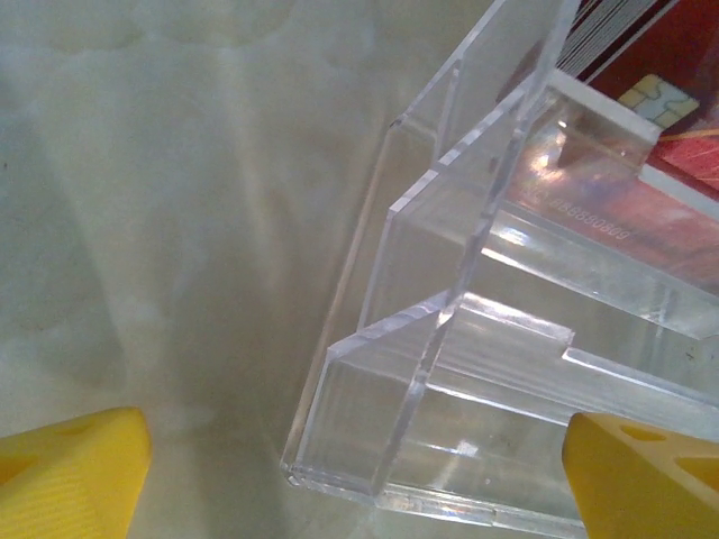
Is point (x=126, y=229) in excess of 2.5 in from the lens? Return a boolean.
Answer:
True
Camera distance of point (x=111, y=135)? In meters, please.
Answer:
0.096 m, roughly.
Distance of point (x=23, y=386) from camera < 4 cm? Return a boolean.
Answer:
False
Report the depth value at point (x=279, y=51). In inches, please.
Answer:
Close to 4.2 in.
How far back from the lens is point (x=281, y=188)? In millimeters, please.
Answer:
107 mm from the camera.
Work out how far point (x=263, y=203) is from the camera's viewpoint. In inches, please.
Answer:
I'd say 4.2 in.
